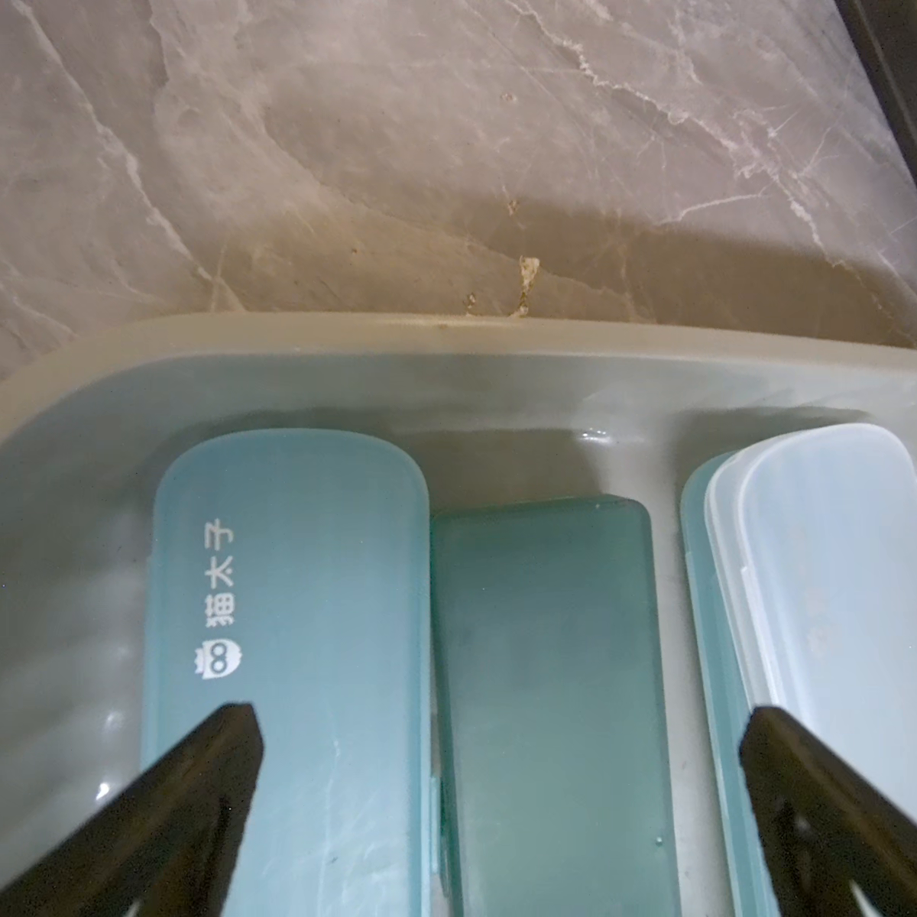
to get to the storage box located at 468,338, which way does the gripper go and how far on each axis
(Unit: millimetres) Roughly is fine.
Answer: left 5 millimeters / up 55 millimeters / forward 54 millimeters
